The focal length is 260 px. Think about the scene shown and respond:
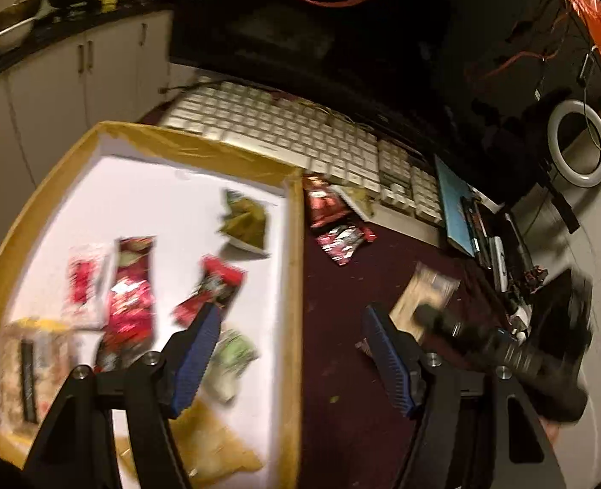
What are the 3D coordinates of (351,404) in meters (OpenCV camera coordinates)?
(0.042, 0.128, 0.180)

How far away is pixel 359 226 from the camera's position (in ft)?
0.92

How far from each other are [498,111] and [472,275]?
0.27 meters

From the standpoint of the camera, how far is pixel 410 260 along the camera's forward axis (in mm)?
305

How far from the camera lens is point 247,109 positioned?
11.96 inches

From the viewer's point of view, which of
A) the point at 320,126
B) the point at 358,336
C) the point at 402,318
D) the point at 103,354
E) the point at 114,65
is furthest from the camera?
the point at 114,65

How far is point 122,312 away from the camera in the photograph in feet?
0.47

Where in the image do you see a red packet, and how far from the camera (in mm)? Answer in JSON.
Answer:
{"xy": [130, 297], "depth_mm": 151}

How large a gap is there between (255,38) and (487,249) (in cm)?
47.5

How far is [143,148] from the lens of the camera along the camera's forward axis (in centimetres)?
22.7

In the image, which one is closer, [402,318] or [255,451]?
[255,451]

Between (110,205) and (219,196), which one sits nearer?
(110,205)

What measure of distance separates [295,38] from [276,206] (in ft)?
0.78

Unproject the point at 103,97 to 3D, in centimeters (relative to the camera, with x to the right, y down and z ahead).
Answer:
(-86.9, -65.5, 78.1)

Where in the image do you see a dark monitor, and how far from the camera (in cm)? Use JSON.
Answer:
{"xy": [336, 24], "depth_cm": 24.9}

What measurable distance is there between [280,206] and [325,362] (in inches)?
6.28

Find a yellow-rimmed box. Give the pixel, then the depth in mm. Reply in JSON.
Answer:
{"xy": [294, 258], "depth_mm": 198}

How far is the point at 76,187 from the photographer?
0.604ft

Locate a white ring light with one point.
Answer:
[579,147]

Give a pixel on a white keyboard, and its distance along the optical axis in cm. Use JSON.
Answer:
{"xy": [294, 139], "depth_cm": 30.9}

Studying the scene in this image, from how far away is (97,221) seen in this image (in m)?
0.18

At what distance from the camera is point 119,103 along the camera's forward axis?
0.92 m

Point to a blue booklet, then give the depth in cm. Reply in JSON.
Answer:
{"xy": [456, 207], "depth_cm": 36.8}
